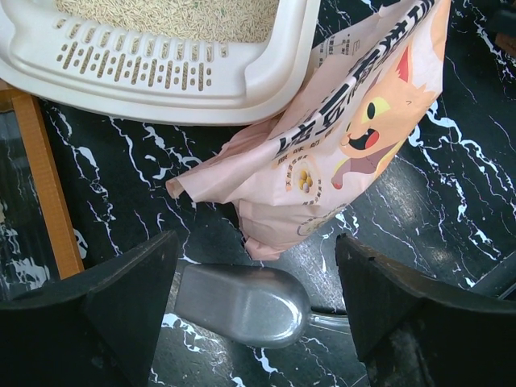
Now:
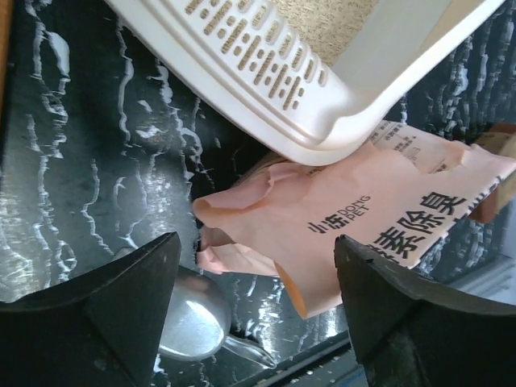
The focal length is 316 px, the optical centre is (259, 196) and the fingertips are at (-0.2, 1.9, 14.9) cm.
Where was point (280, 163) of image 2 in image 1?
[238, 132]
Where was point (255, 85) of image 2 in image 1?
[168, 89]
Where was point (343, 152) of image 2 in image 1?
[289, 90]
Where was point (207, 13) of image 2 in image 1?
[112, 69]
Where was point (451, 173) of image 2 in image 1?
[374, 32]
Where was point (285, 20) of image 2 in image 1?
[173, 38]
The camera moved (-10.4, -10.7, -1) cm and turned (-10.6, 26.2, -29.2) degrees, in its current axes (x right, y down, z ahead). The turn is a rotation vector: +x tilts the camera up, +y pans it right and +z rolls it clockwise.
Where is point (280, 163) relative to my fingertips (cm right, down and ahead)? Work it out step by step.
Match in image 1: (238, 132)
Lens distortion: small
With the camera's turn undone = (238, 132) rotated by (10.6, -26.2, 29.2) degrees = (138, 14)
Disparity in y = 14 - 163 = -149 px
Pixels from centre = 14 - 196 = -182 px
Depth = (focal length * move down - pixels from centre * move ahead) / disparity = (316 * (-10.7) - (-182) * (-1)) / (-149) = (-3381.2 - 182) / (-149) = -3563.2 / (-149) = 23.9 cm
Right of the camera = (x - centre x) * depth / focal length = (280 - 259) * 23.9 / 316 = 1.6 cm
Down from the camera = (y - centre y) * depth / focal length = (163 - 196) * 23.9 / 316 = -2.5 cm
From the fingertips = (right, down, depth) - fingertips = (1.6, -2.5, 23.9) - (-0.2, 1.9, 14.9) = (1.8, -4.4, 9.0) cm
If I closed now, would that point be between the fingertips? no
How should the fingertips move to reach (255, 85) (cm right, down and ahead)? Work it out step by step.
Match in image 1: (168, 89)
Lens distortion: small
With the camera's turn undone = (168, 89) rotated by (10.6, -26.2, 29.2) degrees = (75, -105)
Disparity in y = -105 - 85 = -190 px
Pixels from centre = -105 - 196 = -301 px
Depth = (focal length * move down - pixels from centre * move ahead) / disparity = (316 * (-10.7) - (-301) * (-1)) / (-190) = (-3381.2 - 301) / (-190) = -3682.2 / (-190) = 19.4 cm
Right of the camera = (x - centre x) * depth / focal length = (255 - 259) * 19.4 / 316 = -0.2 cm
Down from the camera = (y - centre y) * depth / focal length = (85 - 196) * 19.4 / 316 = -6.8 cm
From the fingertips = (right, down, depth) - fingertips = (-0.2, -6.8, 19.4) - (-0.2, 1.9, 14.9) = (0.0, -8.7, 4.5) cm
If I closed now, would that point be between the fingertips? no
